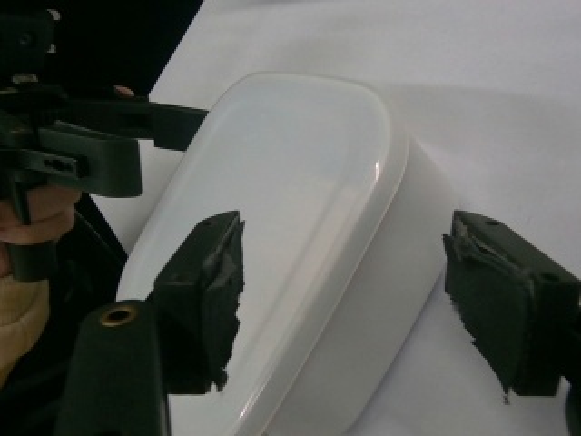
From the camera, how far is the box at (x=291, y=237)?
A) 32.7cm
B) 19.8cm
C) 11.9cm
C
From the camera, how far is the spot at pixel (x=331, y=111)?
A) 12.5cm
B) 54.2cm
C) 6.0cm
D) 26.1cm
A
From the camera, how far is the spot at pixel (x=6, y=82)?
A) 36.9cm
B) 63.2cm
C) 21.6cm
C
From the camera, how far is the spot at pixel (x=402, y=77)?
A) 9.1cm
B) 20.0cm
B
From the camera, how far is the spot at pixel (x=351, y=182)?
A) 1.2cm
B) 2.5cm
C) 11.0cm
D) 5.2cm
C
From the camera, how far is the spot at pixel (x=84, y=158)?
A) 7.5cm
B) 3.6cm
C) 32.2cm
D) 15.5cm
D
